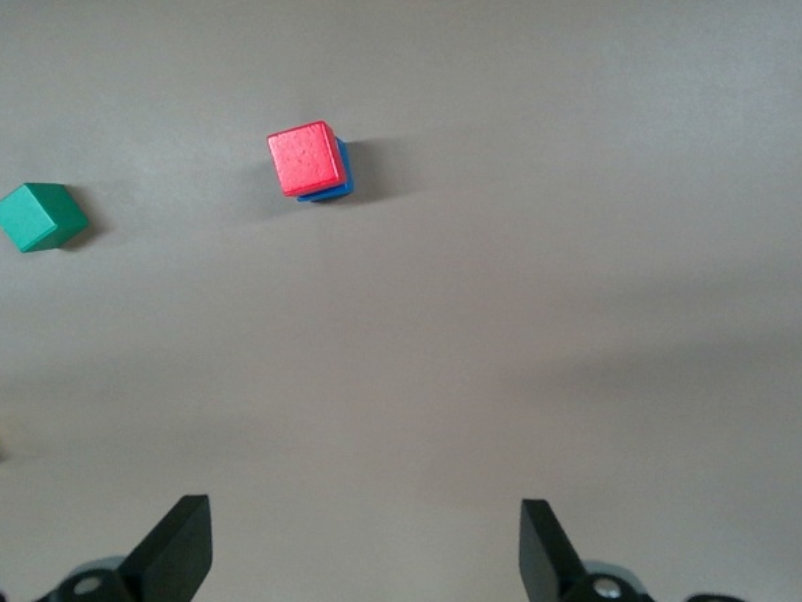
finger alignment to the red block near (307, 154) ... 0.067 metres left and 0.163 metres up
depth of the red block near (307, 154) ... 0.432 metres
